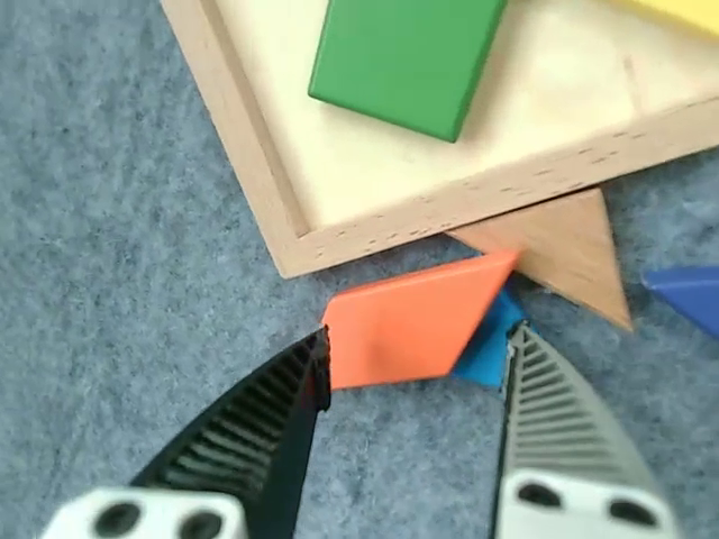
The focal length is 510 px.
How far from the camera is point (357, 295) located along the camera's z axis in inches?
4.97

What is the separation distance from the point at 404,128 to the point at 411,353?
0.053 metres

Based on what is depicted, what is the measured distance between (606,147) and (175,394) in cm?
14.3

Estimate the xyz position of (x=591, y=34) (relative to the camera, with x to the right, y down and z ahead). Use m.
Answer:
(0.045, -0.046, 0.099)

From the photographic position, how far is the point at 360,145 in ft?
0.404

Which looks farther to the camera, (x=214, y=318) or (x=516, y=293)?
(x=214, y=318)

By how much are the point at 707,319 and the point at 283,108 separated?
0.107 metres

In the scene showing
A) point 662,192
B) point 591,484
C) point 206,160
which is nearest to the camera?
point 591,484

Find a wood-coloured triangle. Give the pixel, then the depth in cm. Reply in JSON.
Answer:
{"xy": [562, 241], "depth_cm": 11.2}

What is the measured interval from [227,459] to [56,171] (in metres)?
0.112

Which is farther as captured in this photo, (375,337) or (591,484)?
(375,337)

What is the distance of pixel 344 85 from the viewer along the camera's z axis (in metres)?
0.111

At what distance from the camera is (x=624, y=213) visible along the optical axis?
11.4 cm

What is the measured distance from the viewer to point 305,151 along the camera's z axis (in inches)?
5.01

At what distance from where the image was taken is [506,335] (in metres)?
0.121

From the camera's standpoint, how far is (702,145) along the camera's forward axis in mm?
99

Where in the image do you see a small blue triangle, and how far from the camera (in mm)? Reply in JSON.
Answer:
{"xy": [491, 350], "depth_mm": 124}

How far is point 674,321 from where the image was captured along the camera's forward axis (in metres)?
0.119

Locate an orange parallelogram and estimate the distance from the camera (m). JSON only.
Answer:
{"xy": [416, 320], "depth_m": 0.119}

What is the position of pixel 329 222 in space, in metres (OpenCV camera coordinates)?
(-0.008, -0.012, 0.130)
